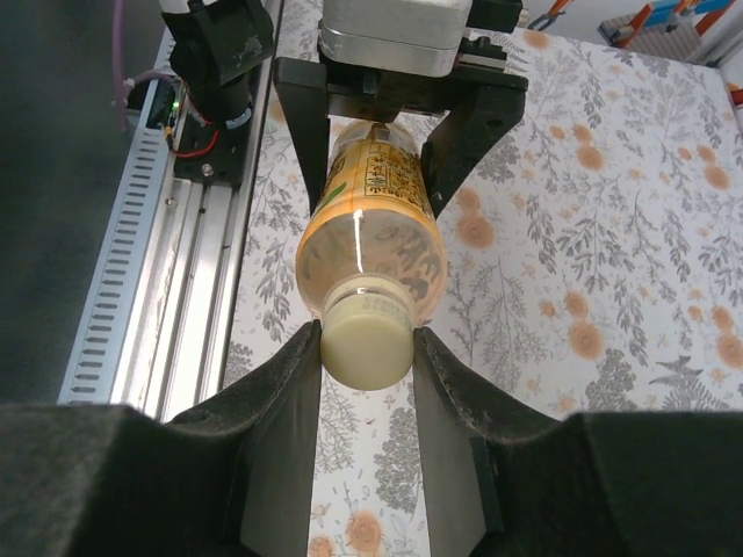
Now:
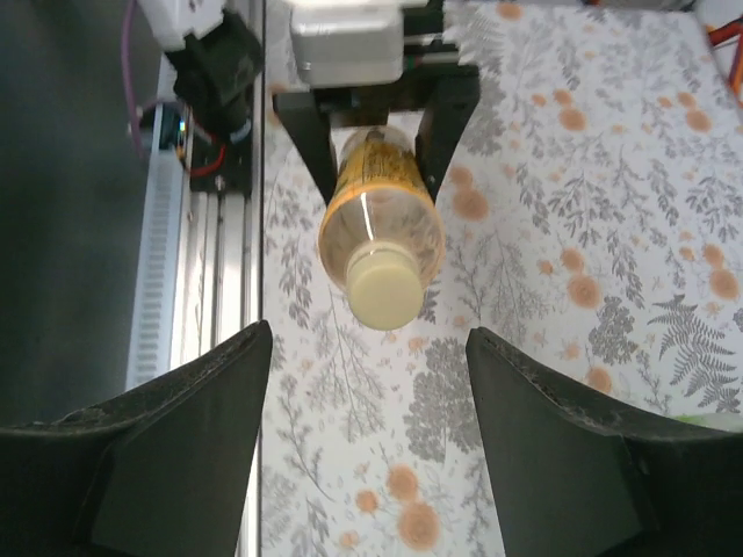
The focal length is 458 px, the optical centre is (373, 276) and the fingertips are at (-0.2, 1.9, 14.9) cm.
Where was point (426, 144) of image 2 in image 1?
[440, 156]
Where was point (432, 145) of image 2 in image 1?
[449, 160]
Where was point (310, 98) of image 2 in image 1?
[321, 73]
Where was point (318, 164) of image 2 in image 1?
[307, 147]
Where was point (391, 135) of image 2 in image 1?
[398, 136]
